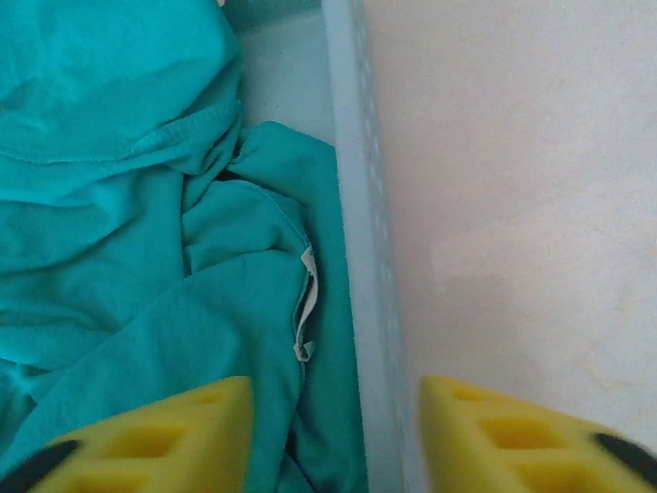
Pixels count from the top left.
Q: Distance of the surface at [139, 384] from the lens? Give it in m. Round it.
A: 0.12 m.
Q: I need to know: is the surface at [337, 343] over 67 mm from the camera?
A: Yes.
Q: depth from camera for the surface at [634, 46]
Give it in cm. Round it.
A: 13 cm.
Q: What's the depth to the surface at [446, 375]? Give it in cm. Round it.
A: 14 cm.
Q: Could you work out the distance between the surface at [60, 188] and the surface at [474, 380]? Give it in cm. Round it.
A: 16 cm.
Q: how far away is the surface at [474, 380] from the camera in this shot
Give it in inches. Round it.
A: 5 in.
